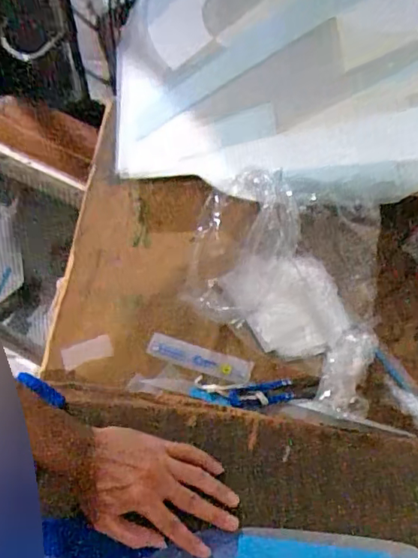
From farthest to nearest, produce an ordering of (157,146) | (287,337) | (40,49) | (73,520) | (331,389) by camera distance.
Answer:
(40,49)
(157,146)
(287,337)
(331,389)
(73,520)

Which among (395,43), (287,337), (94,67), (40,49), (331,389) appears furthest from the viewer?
(94,67)

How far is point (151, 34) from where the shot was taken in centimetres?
88.9

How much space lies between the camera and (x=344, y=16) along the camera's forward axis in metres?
0.869

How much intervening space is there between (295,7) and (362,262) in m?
0.437

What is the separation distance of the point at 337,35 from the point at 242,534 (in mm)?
715

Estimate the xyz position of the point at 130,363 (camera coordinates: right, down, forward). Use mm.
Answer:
(-97, 106, 640)

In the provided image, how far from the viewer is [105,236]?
0.745 m

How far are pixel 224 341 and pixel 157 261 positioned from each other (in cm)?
15.0

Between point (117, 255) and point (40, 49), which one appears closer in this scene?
point (117, 255)

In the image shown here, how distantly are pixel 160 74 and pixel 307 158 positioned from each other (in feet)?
0.871

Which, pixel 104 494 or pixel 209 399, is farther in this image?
pixel 209 399

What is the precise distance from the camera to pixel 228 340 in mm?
646

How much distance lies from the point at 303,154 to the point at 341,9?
28.8 cm

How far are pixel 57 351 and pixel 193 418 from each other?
8.15 inches

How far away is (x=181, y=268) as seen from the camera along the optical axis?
2.295 feet

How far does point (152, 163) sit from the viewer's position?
0.719 meters

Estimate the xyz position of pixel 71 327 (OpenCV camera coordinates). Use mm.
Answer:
(-182, 66, 693)

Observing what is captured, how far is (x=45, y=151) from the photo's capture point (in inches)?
47.86

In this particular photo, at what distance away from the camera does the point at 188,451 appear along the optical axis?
522 millimetres

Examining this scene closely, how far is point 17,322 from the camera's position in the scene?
4.937 ft

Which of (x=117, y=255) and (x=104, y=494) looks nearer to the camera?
(x=104, y=494)

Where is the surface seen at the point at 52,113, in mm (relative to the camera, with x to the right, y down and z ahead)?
(-356, -364, 1261)
